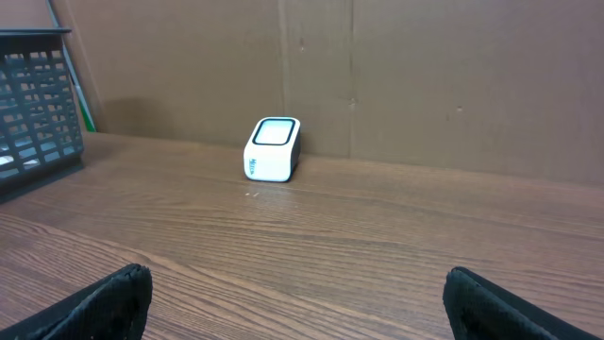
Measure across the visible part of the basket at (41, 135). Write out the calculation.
Actual size ~ 27.3 cm
Edges: (41, 29), (41, 178)
Size in pixels = 178 - 29 = 149 px
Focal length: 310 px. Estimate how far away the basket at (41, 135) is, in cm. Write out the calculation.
Distance = focal length * actual size / size in pixels = 310 * 27.3 / 149 = 56.8 cm
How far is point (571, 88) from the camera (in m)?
0.465
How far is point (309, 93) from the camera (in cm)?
63.4
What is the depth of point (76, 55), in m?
0.868
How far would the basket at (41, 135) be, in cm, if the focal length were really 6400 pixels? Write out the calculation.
Distance = focal length * actual size / size in pixels = 6400 * 27.3 / 149 = 1172.6 cm
